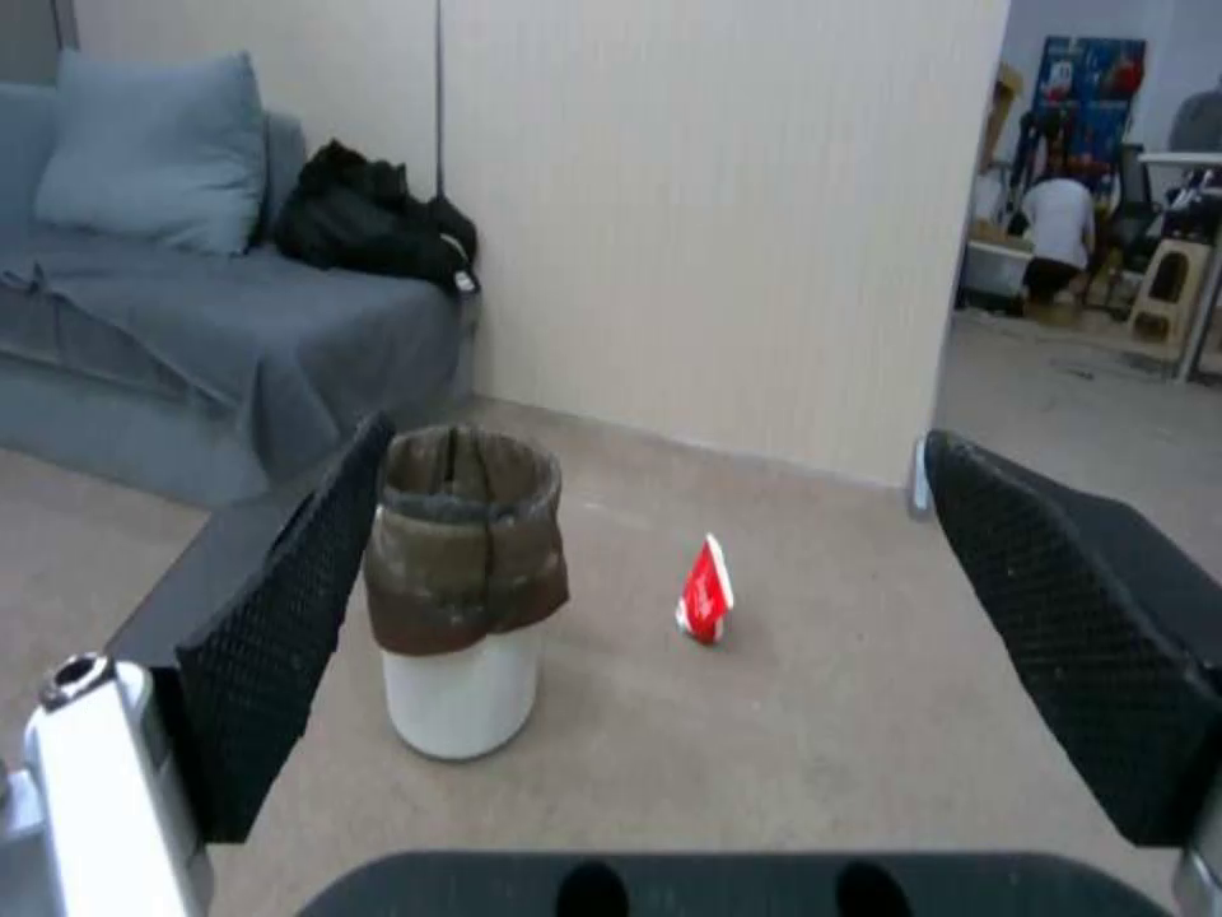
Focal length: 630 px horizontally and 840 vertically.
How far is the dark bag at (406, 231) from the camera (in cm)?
159.3
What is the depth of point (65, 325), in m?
1.14
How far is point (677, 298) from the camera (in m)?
1.60
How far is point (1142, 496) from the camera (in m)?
1.68
